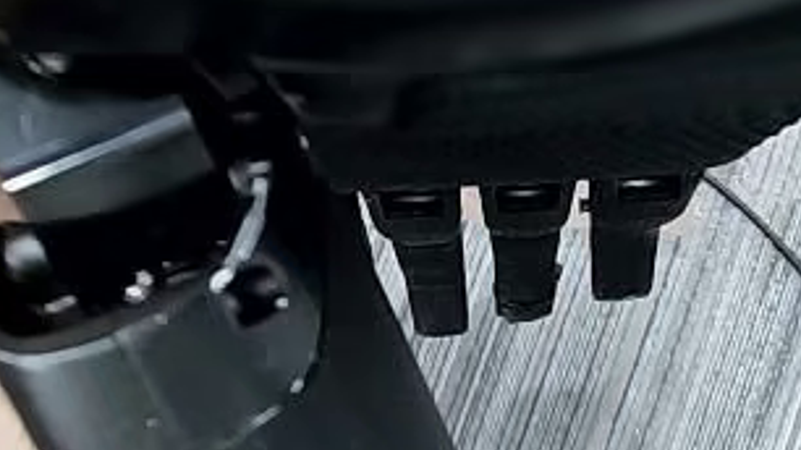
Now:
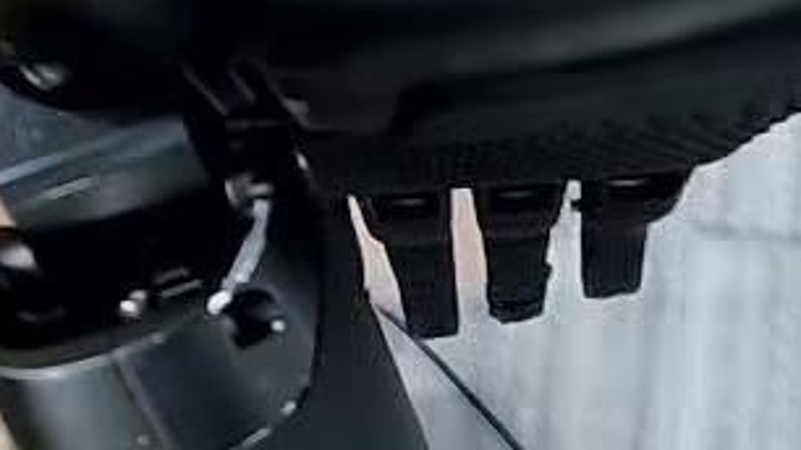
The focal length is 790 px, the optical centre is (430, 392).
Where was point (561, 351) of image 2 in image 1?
[704, 290]
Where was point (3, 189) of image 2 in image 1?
on the gripper
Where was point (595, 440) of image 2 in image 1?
[724, 386]
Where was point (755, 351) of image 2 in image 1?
out of view
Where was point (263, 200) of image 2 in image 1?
on the gripper
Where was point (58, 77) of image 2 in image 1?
on the gripper
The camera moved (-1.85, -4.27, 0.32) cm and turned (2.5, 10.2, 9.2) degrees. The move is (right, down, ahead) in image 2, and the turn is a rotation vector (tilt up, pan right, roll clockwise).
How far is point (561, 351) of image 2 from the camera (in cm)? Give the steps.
In image 1: (704, 290)
Lens distortion: small
Corrected for the turn = (704, 290) rotated by (-2.5, -10.2, -9.2) degrees = (538, 299)
Parallax in y = 299 - 351 = -52 px
Pixels from centre = 299 - 392 = -93 px
Depth = (focal length × move down - pixels from centre × move ahead) / parallax = (790 × (-4.27) - (-93) × 0.32) / (-52) = (-3373.3 - (-29.76)) / (-52) = -3343.54 / (-52) = 64.3 cm
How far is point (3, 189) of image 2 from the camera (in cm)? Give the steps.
In image 1: it moves with the camera, so can't triangulate
Depth ≈ 6.4 cm
